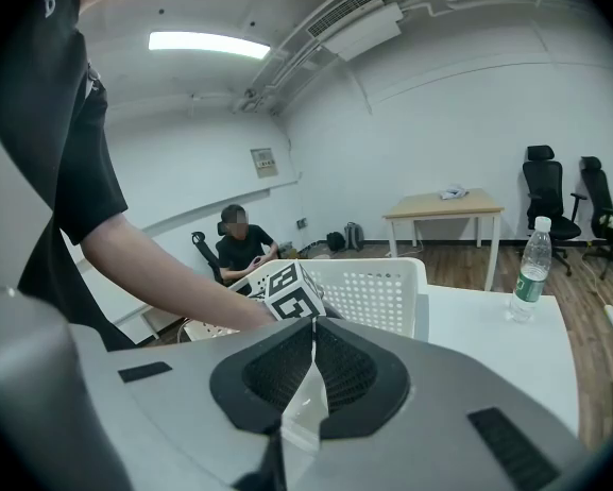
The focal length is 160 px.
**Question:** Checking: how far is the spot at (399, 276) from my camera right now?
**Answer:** Roughly 240 mm.

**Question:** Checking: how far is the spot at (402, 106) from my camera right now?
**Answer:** Roughly 1465 mm.

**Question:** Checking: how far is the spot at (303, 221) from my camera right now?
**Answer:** Roughly 3421 mm.

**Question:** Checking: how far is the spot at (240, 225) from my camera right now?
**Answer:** Roughly 1346 mm.

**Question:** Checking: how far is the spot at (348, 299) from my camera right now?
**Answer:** Roughly 320 mm.

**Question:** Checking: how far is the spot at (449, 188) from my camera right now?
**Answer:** Roughly 1241 mm.

